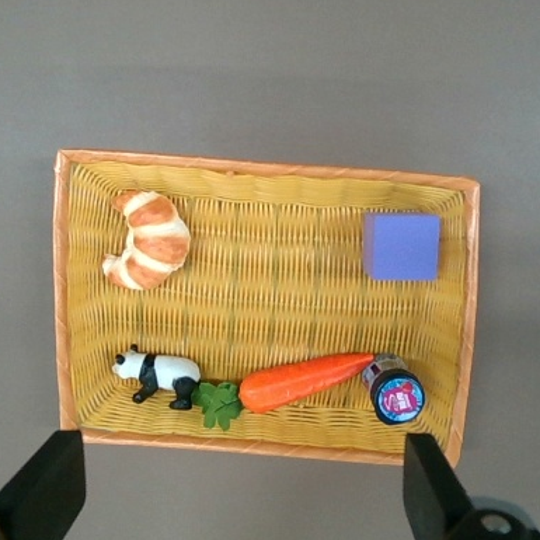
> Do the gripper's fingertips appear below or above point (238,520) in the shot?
Above.
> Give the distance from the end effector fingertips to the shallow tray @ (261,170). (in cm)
37.0 centimetres.
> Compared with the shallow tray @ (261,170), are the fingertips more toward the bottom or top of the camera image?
Bottom.
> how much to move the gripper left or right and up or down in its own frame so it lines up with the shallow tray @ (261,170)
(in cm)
Left by 0.5 centimetres, up by 11.5 centimetres.
